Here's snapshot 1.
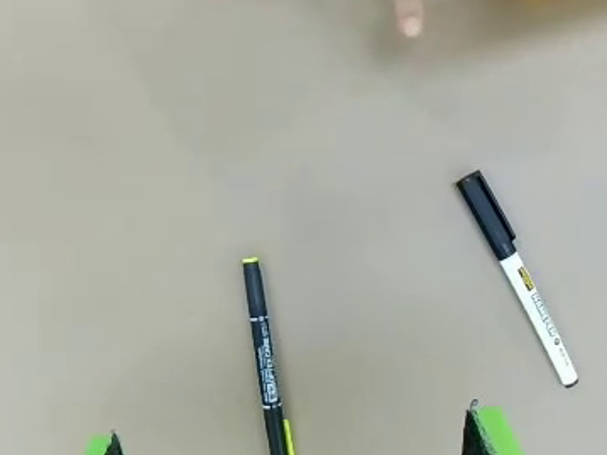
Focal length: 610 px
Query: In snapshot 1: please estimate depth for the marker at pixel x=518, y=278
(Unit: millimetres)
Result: approx. 337 mm
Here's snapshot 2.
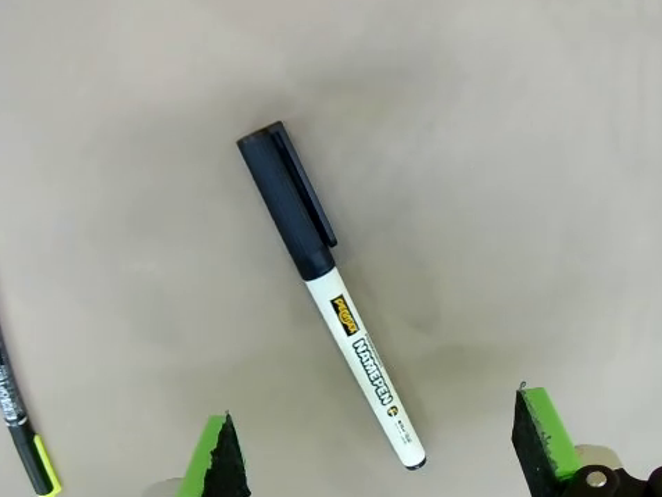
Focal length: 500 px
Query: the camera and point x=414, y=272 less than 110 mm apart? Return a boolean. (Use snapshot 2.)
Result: false
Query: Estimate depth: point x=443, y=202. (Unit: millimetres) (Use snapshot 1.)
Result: approx. 347 mm
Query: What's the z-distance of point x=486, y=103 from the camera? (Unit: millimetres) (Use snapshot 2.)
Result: approx. 159 mm
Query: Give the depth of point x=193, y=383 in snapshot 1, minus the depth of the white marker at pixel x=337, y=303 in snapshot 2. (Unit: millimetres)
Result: 187 mm
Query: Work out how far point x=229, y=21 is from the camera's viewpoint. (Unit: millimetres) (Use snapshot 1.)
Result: approx. 356 mm
